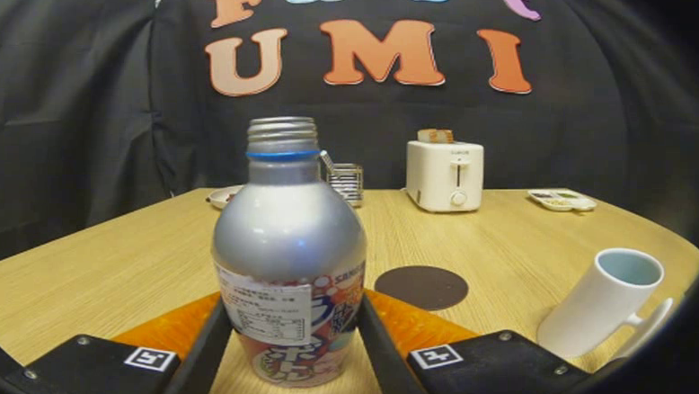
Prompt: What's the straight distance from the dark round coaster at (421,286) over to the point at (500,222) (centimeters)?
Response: 24.6 cm

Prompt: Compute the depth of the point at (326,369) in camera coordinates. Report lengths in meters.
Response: 0.126 m

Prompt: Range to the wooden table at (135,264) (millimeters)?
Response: 281 mm

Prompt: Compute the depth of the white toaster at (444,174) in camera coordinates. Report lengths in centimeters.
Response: 47.3 cm

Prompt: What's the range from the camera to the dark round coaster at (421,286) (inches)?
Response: 10.3 in

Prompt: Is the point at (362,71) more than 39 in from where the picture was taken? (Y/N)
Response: N

